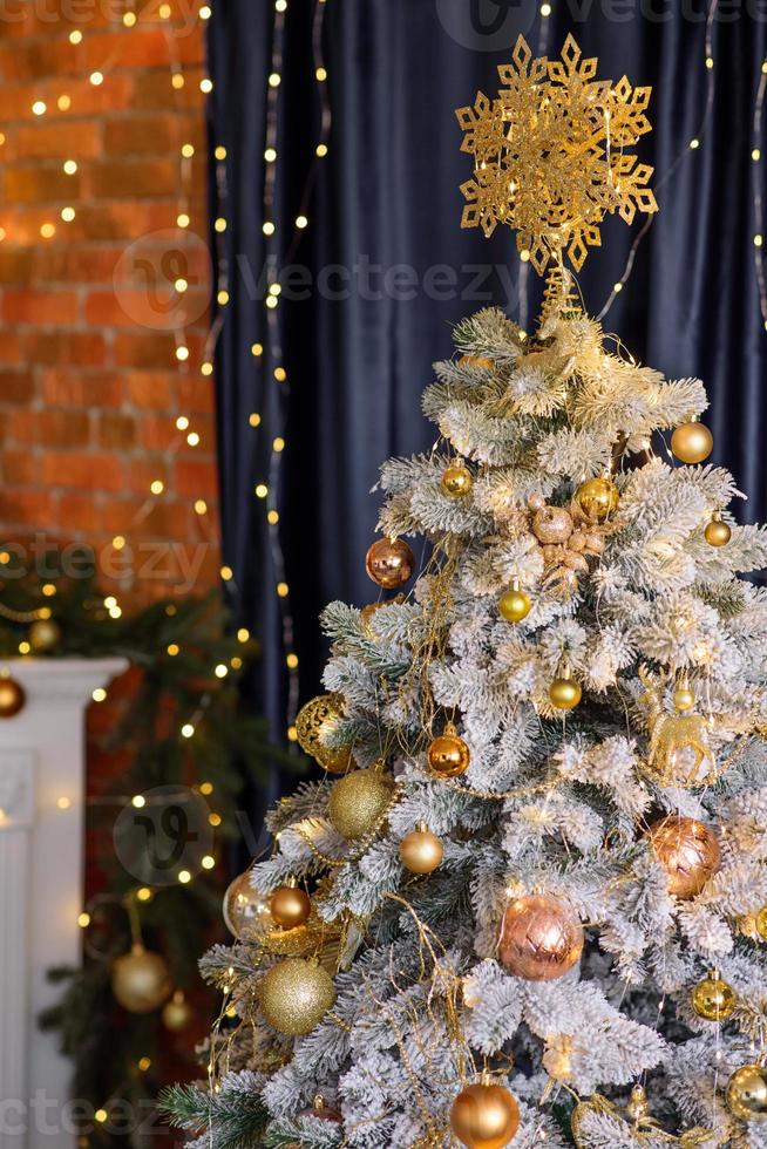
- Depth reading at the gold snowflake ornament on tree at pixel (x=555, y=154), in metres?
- 1.94 metres
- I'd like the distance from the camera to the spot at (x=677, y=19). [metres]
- 2.50 metres
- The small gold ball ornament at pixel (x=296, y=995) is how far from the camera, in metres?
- 1.90 metres
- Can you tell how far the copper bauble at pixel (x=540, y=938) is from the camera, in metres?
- 1.75 metres
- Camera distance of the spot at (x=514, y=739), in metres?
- 1.86 metres
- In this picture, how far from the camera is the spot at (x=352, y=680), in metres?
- 1.97 metres
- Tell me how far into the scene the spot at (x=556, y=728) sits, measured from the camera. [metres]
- 1.90 metres
